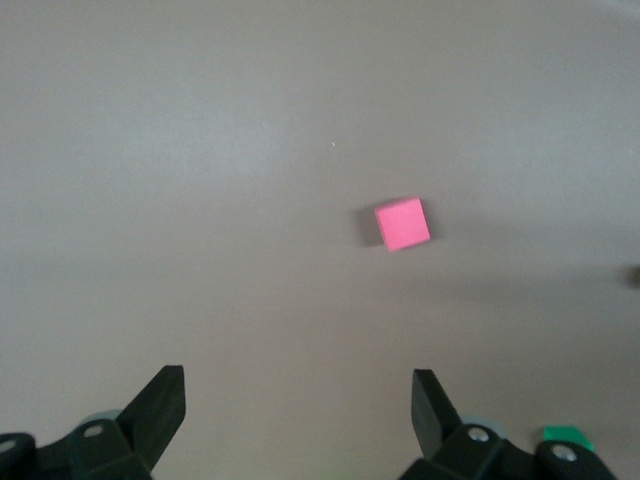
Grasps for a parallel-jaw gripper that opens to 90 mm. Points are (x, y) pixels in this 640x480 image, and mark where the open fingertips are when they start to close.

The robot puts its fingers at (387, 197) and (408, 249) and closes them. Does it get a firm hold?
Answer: Yes

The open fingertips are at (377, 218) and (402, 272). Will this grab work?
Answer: No

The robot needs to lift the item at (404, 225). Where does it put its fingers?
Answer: [[372, 231], [427, 214]]

